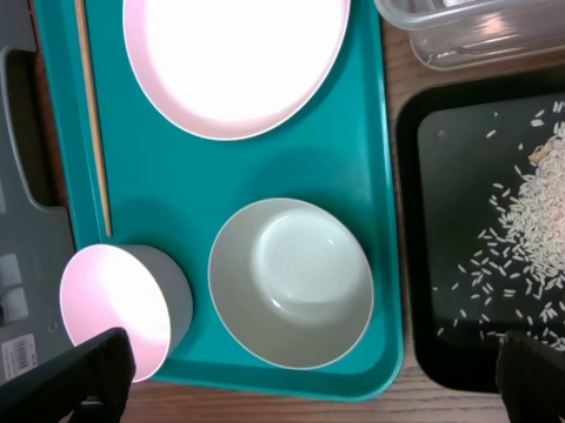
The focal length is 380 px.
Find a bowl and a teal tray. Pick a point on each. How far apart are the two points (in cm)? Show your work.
Bowl: at (124, 283), depth ≈ 35.7 cm
Teal tray: at (184, 178), depth ≈ 33.2 cm
Difference in the image plane ≈ 11.7 cm
Depth difference = 35.7 − 33.2 = 2.5 cm
Distance = √(difference in the image plane² + depth difference²) = √(11.7² + 2.5²) = 12.0 cm
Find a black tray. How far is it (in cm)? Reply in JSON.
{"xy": [449, 118], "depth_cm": 25.4}
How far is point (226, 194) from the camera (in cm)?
32.0
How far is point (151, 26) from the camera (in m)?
0.308
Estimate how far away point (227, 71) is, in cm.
29.8
